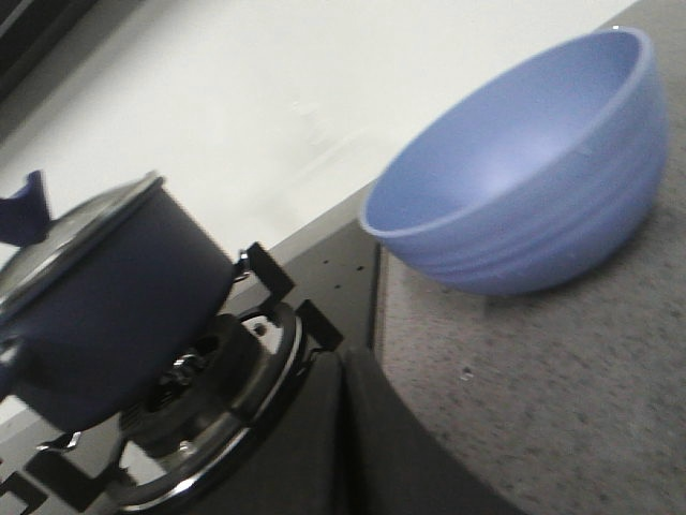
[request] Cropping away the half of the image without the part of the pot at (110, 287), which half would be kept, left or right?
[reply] left
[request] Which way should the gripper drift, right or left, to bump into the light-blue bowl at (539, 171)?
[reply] right
